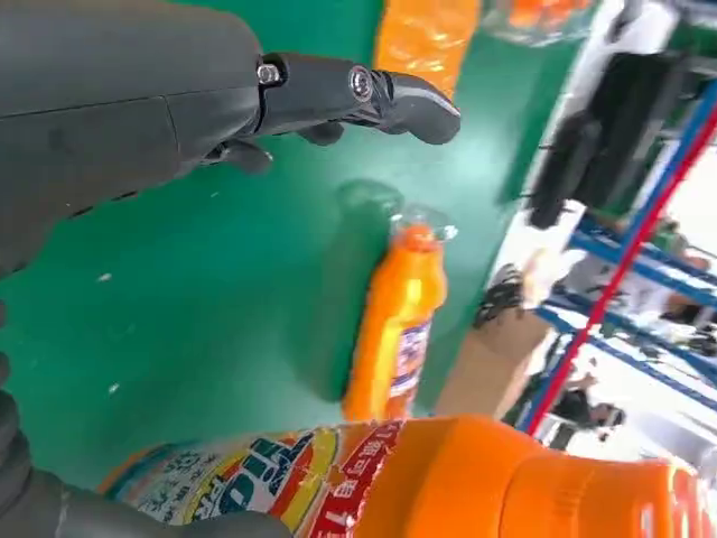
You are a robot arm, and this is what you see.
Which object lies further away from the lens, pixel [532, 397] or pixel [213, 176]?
pixel [532, 397]
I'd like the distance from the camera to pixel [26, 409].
23.8 cm
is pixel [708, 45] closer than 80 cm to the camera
no
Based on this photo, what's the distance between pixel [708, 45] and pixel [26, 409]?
198.0 cm
